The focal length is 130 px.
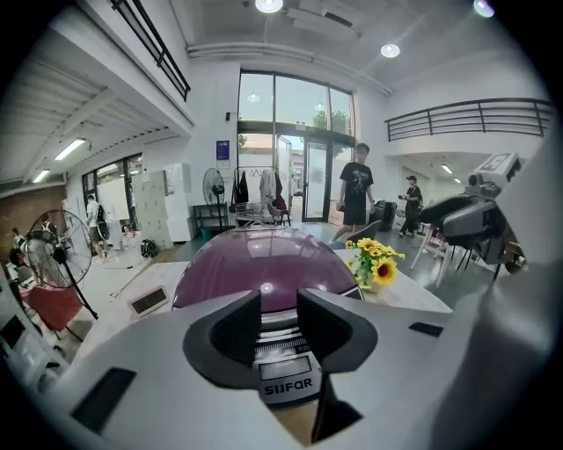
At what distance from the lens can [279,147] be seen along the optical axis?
10.490 ft

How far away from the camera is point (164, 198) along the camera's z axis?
7.487 feet

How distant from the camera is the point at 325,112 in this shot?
316.0cm

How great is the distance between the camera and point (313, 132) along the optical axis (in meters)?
3.23

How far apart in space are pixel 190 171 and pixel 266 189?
1855 millimetres

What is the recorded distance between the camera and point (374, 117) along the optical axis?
3.12 meters

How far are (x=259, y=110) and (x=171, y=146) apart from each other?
2.33 meters

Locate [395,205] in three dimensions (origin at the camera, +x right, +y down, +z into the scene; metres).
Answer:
(3.529, -0.620, 3.211)

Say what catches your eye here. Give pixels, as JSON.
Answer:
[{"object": "lid", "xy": [264, 267]}]

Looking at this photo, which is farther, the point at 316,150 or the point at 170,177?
the point at 316,150

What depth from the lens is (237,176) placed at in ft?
9.72

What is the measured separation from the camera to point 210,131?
2.50 m

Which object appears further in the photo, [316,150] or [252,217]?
[316,150]

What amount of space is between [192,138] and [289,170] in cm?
256.3

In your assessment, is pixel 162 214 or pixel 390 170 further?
pixel 390 170

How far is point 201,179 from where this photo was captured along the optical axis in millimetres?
2752

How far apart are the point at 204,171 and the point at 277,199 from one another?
1.83 metres

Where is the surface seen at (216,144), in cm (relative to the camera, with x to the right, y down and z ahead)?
(-139.9, -186.9, 262.0)
